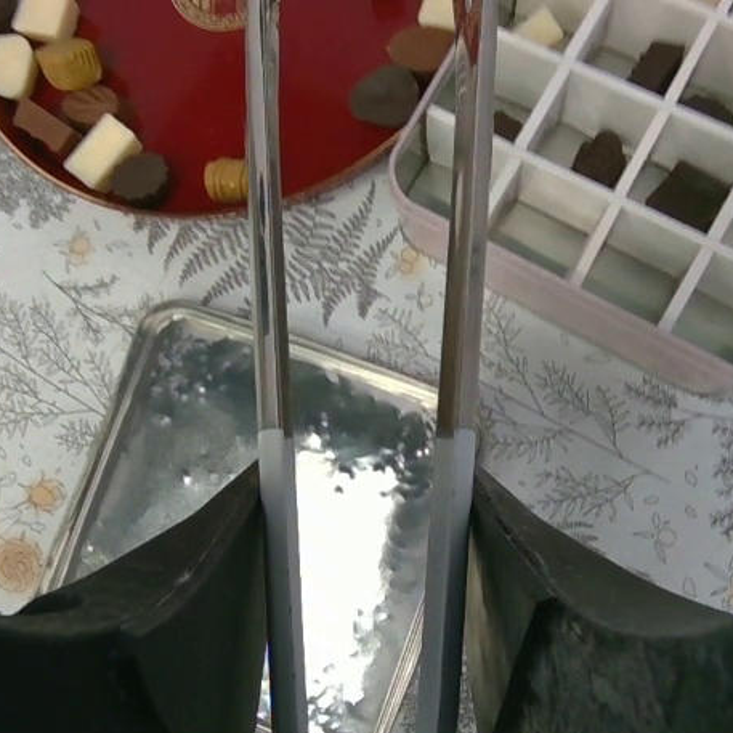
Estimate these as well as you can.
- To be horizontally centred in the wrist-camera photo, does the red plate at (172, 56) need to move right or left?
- Right.
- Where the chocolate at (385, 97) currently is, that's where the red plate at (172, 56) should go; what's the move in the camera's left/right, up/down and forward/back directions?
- Right 11.5 cm, then down 3.9 cm, then back 3.8 cm.
